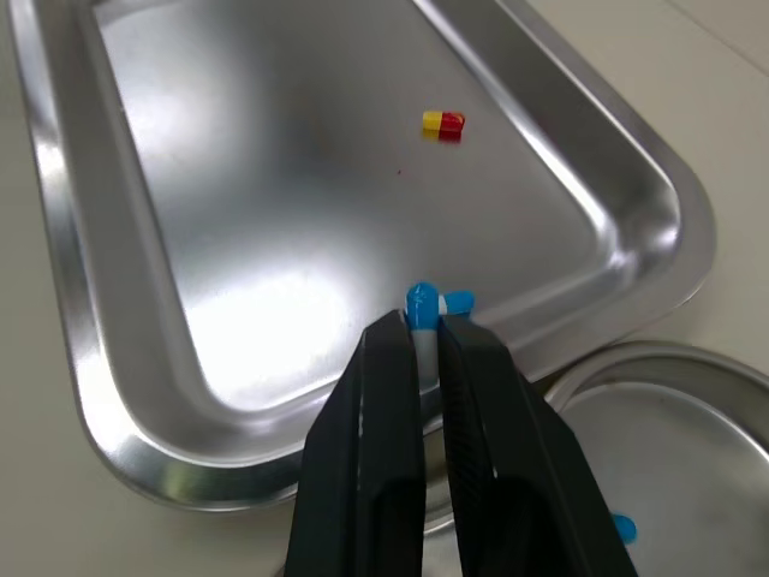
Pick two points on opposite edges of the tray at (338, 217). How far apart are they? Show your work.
Actual size ≈ 22.2 cm
Opposite edges: (53, 266), (680, 160)
Size in the image = √((680 − 53)² + (266 − 160)²) = 636 px
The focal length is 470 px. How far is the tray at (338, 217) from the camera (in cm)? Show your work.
Depth = focal length × actual size / size in the image = 470 × 22.2 / 636 = 16.4 cm
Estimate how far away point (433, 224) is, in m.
0.187
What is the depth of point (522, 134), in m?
0.210
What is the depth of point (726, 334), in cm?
16.2
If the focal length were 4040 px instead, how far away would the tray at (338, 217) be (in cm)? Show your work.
Depth = focal length × actual size / size in the image = 4040 × 22.2 / 636 = 141.0 cm
